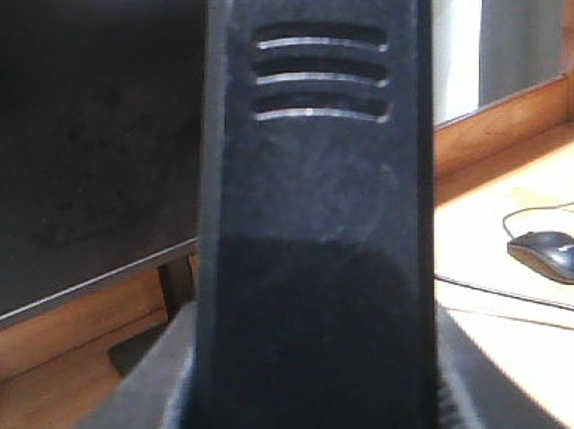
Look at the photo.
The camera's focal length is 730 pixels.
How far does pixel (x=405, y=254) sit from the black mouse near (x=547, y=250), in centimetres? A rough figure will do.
Somewhere around 82cm.

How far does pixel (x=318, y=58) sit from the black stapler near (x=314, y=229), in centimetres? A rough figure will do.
Somewhere around 2cm.

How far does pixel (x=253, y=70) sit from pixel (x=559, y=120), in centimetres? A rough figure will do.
Somewhere around 127cm.

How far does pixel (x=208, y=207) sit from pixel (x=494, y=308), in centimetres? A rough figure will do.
Somewhere around 77cm.

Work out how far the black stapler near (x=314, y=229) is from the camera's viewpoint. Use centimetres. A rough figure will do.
Around 9cm.

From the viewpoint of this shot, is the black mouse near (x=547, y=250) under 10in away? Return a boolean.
False

